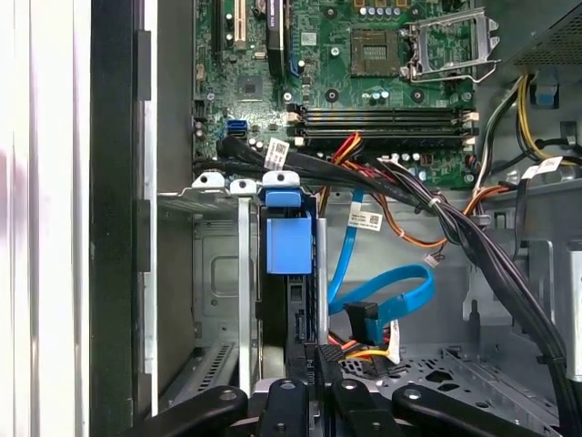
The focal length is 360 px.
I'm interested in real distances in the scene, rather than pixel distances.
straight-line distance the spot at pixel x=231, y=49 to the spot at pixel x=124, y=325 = 255 millimeters
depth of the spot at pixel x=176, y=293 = 265 millimeters
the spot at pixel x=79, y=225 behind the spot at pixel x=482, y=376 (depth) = 53 millimeters
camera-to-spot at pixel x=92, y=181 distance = 153 millimeters
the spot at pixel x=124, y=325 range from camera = 152 millimeters
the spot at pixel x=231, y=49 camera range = 315 millimeters
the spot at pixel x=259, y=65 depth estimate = 316 millimeters
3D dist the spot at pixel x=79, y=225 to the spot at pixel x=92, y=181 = 208 millimeters
